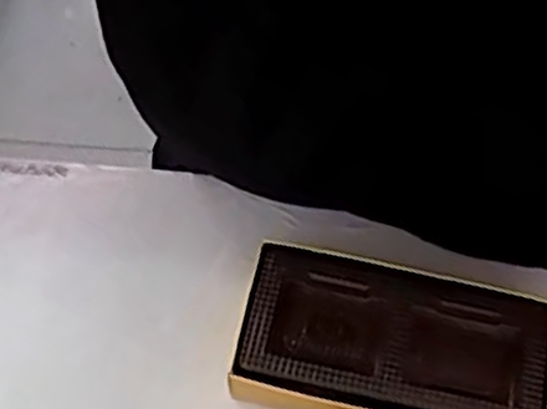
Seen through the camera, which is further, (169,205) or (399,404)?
(169,205)

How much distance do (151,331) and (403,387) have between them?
108mm

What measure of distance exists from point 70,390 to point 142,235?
71mm

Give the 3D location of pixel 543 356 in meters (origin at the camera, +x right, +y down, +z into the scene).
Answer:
(0.098, 0.055, 0.296)

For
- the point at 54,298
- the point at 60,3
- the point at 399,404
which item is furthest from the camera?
the point at 60,3

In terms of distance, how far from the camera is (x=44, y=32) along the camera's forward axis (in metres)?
1.36

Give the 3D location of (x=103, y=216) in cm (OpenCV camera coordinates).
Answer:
(-7.3, 0.6, 36.5)

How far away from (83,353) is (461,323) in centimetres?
15.1

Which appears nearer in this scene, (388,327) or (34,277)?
(388,327)

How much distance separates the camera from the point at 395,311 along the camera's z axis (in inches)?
12.22

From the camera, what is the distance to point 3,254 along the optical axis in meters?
0.36

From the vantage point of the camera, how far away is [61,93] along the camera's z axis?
1.37 meters

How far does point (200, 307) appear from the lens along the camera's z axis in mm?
346

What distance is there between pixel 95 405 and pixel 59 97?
43.61 inches

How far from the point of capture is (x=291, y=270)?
316mm

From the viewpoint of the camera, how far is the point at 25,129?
4.405 ft

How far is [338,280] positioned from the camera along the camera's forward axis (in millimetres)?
315

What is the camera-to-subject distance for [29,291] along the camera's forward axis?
0.35 m

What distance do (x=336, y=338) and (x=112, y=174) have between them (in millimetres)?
130

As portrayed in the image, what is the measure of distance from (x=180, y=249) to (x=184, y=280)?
1.4cm

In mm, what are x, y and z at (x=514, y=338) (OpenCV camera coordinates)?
(89, 49, 302)

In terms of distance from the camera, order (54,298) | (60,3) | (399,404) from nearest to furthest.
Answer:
(399,404), (54,298), (60,3)

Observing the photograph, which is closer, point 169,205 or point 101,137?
point 169,205
